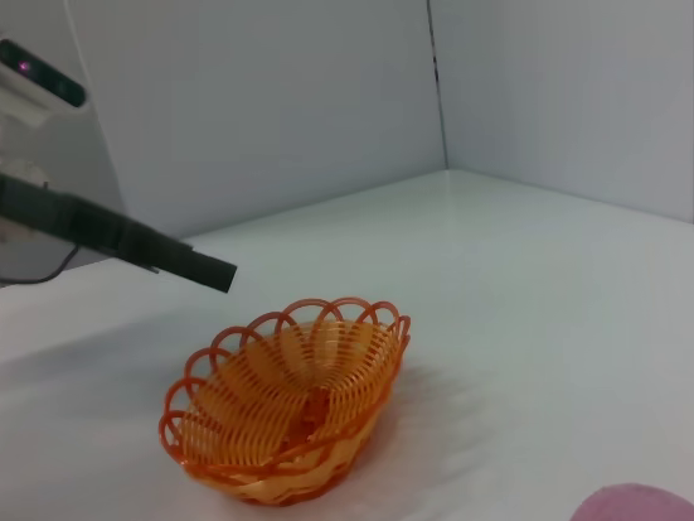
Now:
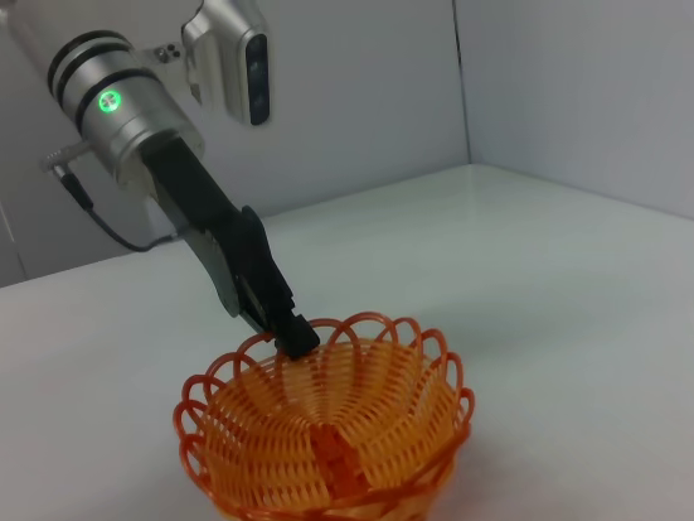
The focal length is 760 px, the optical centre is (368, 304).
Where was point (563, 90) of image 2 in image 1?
[538, 94]
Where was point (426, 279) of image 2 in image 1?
[409, 275]
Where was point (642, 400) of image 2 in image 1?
[624, 381]
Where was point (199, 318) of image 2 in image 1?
[185, 316]
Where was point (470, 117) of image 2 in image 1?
[446, 123]
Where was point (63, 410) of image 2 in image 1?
[52, 405]
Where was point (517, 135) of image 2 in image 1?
[492, 139]
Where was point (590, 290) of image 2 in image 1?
[569, 283]
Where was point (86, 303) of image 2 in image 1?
[69, 305]
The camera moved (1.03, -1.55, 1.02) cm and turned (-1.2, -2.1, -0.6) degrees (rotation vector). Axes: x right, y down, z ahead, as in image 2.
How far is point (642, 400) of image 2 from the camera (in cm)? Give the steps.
Match in image 1: (624, 381)
Lens distortion: small
Without the rotation = (624, 381) rotated by (1.2, 2.1, 0.6) degrees = (654, 369)
Shift in y = 369 - 400 = -31 px
Pixels from centre = 369 - 304 = 65 px
Depth = (focal length · move down - pixels from centre · move ahead) / shift = (760 · (-1.55) - 65 · 1.02) / (-31) = (-1178 - 66.3) / (-31) = -1244.3 / (-31) = 40.1 cm
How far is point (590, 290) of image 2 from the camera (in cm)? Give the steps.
Match in image 1: (569, 283)
Lens distortion: small
Without the rotation = (569, 283) rotated by (1.2, 2.1, 0.6) degrees = (600, 269)
Shift in y = 269 - 290 = -21 px
Pixels from centre = 269 - 304 = -35 px
Depth = (focal length · move down - pixels from centre · move ahead) / shift = (760 · (-1.55) - (-35) · 1.02) / (-21) = (-1178 - (-35.7)) / (-21) = -1142.3 / (-21) = 54.4 cm
